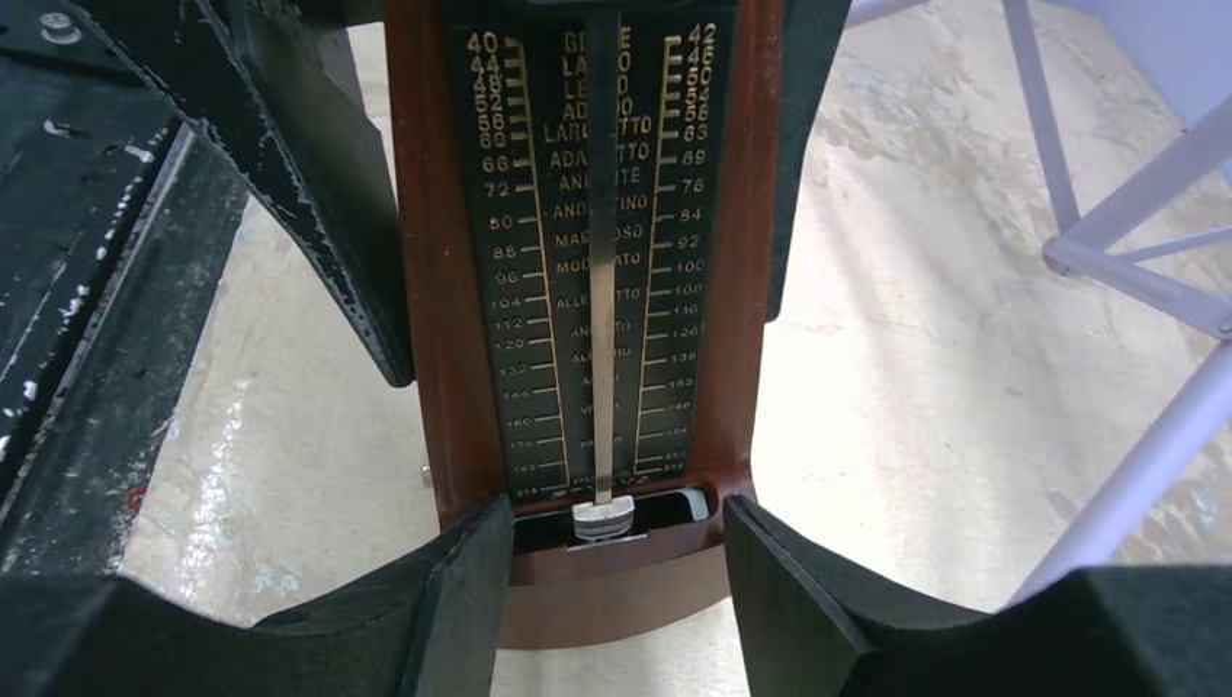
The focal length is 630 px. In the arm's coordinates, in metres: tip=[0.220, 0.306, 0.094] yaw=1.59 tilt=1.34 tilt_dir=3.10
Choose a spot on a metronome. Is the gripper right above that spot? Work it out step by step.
Metronome: pixel (581, 291)
Spot straight below the gripper: (617, 511)
Gap right in the image ≈ -0.021 m
Gap up in the image ≈ 0.013 m
Image right, in the arm's axes = (cos(yaw), sin(yaw)) = (cos(1.59), sin(1.59)) = (-0.019, 1.000)
Image up, in the arm's axes = (-sin(yaw), cos(yaw)) = (-1.000, -0.019)
Move = gap right × image right + gap up × image up = -0.021 × (-0.019, 1.000) + 0.013 × (-1.000, -0.019) = (-0.013, -0.021) m
Goal = tip + move = (0.220, 0.306) + (-0.013, -0.021) = (0.207, 0.285) m
Length of the move = √((-0.013)² + (-0.021)²) = 0.025 m
Lined up (within 0.02 m)? 0.025 ≥ 0.02, so no
